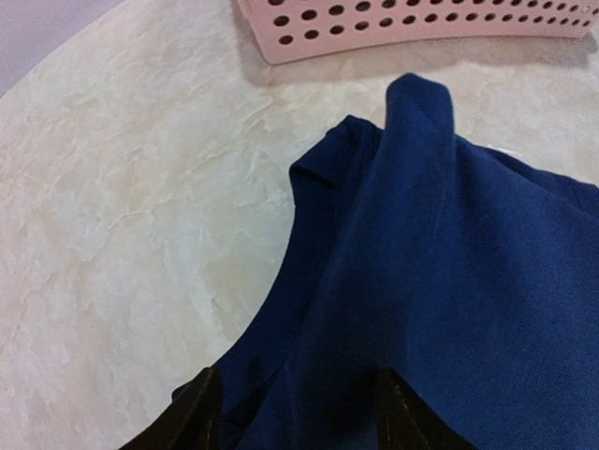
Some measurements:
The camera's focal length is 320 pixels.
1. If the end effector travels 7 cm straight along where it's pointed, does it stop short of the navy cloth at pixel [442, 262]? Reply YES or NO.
NO
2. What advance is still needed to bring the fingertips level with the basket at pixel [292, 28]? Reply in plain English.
The fingertips would draw even with the basket at pixel [292, 28] after a forward move of 11.9 cm.
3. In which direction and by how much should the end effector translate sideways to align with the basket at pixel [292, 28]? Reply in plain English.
Lining my fingers up with the basket at pixel [292, 28] takes a sideways move of 0.3 cm left.
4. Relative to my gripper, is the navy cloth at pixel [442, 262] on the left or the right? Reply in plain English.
To line up with the navy cloth at pixel [442, 262], the gripper must shift right.
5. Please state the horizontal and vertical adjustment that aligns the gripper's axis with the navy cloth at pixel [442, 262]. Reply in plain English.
To center the navy cloth at pixel [442, 262] on the tool axis, the gripper moves 5.4 cm right and 2.5 cm up.
